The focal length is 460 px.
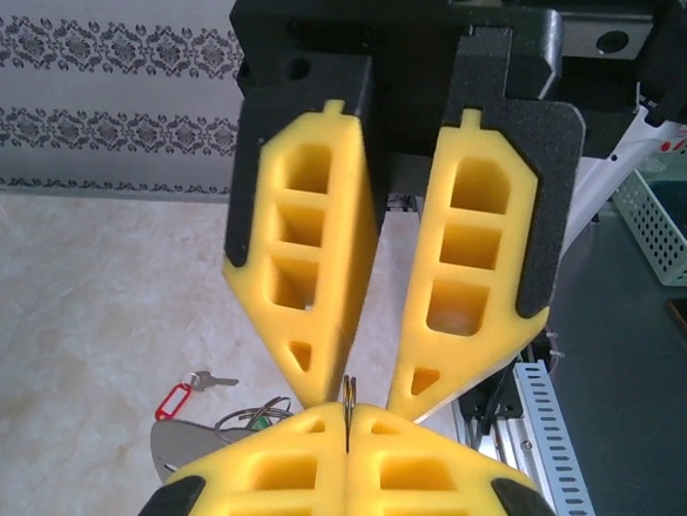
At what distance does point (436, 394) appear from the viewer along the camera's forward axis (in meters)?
0.09

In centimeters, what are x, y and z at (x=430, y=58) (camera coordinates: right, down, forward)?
(2.0, -4.5, 10.4)

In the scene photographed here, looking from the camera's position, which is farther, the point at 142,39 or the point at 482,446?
the point at 142,39

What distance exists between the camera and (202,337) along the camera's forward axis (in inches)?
22.48

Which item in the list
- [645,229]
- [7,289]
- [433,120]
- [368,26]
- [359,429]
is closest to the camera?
[359,429]

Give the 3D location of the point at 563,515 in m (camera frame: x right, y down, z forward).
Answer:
(0.224, 0.262, 0.464)

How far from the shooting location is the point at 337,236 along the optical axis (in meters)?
0.10

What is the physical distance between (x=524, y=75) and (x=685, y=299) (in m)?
0.73

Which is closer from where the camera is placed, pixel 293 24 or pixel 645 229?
pixel 293 24

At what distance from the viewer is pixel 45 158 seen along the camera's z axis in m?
0.75

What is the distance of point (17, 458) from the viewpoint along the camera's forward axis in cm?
46.3

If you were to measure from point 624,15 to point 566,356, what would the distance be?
0.57 meters

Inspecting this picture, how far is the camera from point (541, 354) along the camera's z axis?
587 mm

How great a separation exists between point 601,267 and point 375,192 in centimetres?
68.6

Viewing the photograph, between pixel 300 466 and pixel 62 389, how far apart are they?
1.808 feet

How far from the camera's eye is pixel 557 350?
59.0cm

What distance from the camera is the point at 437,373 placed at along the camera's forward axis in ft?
0.30

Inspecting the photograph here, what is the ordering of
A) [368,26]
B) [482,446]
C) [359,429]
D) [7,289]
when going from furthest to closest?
[7,289] > [482,446] > [368,26] > [359,429]

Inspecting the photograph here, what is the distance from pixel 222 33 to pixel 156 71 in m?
0.11

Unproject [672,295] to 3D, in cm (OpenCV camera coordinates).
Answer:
(48.1, 5.5, 66.7)

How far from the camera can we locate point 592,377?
0.57 meters

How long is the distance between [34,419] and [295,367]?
1.742 ft

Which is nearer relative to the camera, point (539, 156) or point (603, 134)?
point (539, 156)
